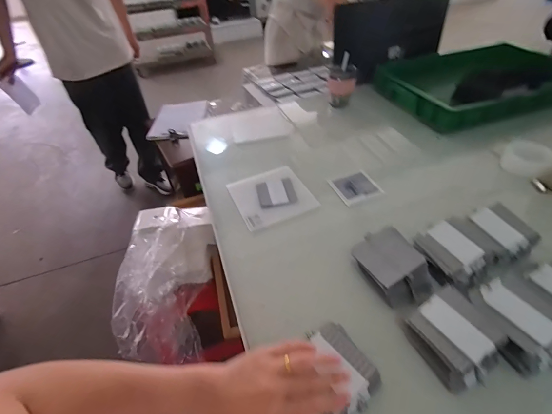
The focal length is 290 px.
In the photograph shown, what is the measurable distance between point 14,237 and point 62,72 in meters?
1.068

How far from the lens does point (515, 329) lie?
0.376 m

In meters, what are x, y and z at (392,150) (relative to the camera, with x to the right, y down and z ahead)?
(0.369, -0.179, 0.910)

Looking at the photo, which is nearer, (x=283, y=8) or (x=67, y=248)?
(x=283, y=8)

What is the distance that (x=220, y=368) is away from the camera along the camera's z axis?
13.06 inches

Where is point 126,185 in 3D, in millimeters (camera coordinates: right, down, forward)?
(-1024, -145, 1972)

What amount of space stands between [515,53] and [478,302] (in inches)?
31.35

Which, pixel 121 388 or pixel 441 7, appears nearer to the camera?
pixel 121 388

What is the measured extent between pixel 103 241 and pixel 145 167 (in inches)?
20.59

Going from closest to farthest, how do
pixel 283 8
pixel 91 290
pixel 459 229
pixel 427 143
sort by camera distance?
1. pixel 459 229
2. pixel 427 143
3. pixel 283 8
4. pixel 91 290

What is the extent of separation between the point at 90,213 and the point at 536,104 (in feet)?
7.016

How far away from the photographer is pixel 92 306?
161.9cm

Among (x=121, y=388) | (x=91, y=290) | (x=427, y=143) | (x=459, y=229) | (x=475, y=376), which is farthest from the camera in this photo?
(x=91, y=290)

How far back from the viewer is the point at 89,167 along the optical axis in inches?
79.21

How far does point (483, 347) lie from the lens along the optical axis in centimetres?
35.1

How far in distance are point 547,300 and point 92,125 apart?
1.955 meters

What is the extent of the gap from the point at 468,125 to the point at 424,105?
125 mm

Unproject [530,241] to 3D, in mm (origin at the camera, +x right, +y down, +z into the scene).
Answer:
(416, 56, 471)

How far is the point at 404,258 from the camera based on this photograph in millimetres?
447

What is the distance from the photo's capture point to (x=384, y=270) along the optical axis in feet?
1.468

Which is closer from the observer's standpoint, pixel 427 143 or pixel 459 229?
pixel 459 229

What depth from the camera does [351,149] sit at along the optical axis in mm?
1046

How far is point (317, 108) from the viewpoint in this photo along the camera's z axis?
108.7 centimetres
